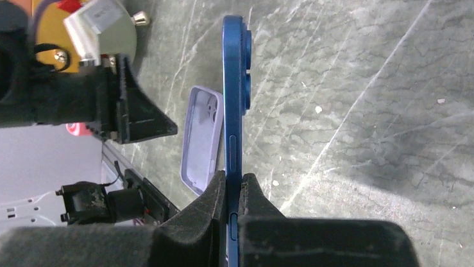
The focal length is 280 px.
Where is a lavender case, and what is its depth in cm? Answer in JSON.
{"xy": [205, 105], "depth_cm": 39.5}
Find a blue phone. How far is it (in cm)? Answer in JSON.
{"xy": [235, 33], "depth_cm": 10.3}
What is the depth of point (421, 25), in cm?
19.5
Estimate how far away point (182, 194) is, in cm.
46.3
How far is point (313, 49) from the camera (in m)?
0.26
